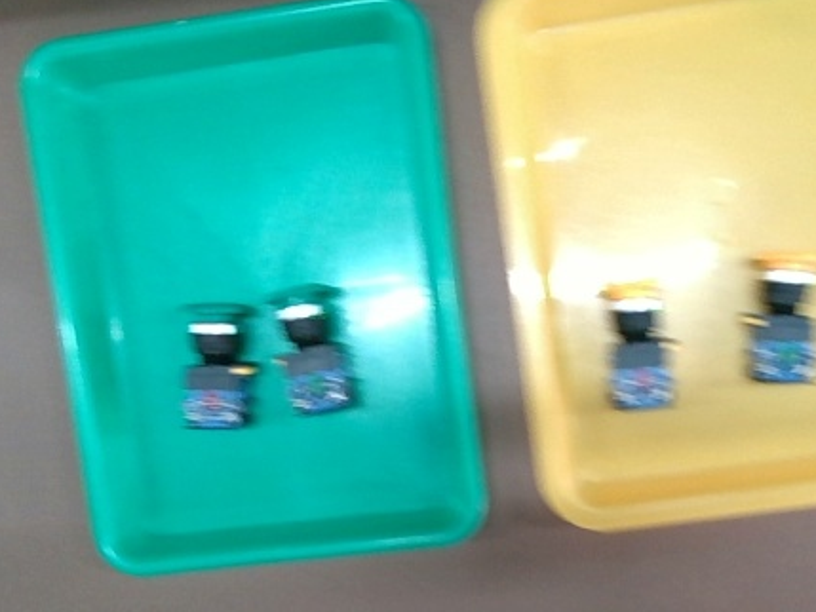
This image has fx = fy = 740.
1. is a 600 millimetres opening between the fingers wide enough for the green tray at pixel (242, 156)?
yes
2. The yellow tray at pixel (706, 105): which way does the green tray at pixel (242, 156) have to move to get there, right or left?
right
